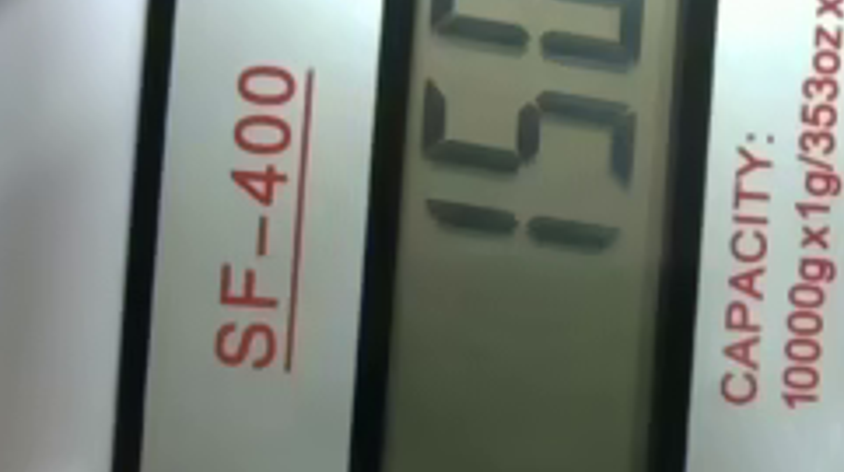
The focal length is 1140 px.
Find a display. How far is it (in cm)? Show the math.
Pixel: (520, 386)
Edge pixels: (396, 238), (658, 256)
Size in pixels = sqrt((658 - 396)**2 + (256 - 238)**2) = 263 px
True size ~ 1.9 cm
Depth = focal length * true size / size in pixels = 1140 * 1.9 / 263 = 8.2 cm
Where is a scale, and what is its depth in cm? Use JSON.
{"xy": [309, 375], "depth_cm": 8.4}
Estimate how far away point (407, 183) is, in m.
0.084
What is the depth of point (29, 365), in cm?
8.3
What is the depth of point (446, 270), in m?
0.084
